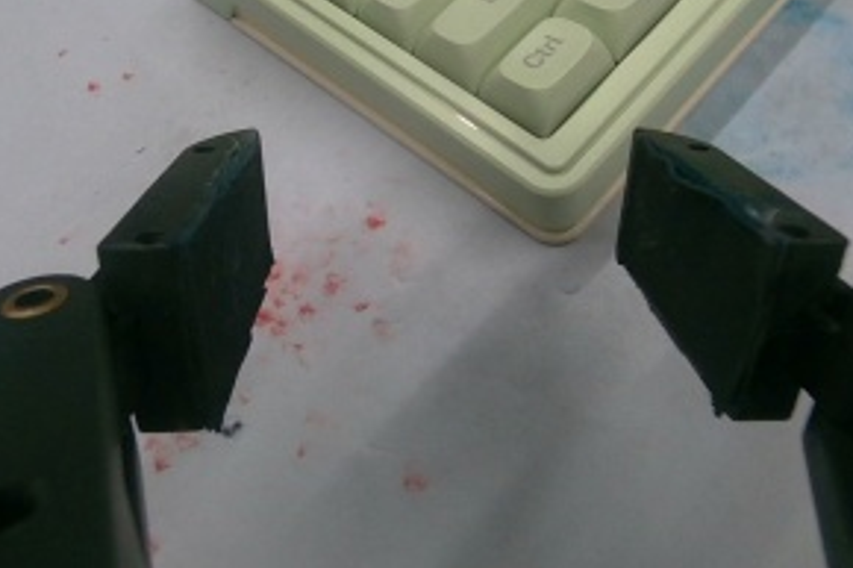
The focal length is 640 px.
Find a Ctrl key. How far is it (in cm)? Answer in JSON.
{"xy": [539, 83], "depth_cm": 12.2}
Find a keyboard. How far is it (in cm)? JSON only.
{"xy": [522, 4], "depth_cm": 13.2}
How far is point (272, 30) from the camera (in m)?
0.175
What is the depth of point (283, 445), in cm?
13.2
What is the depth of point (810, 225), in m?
0.075
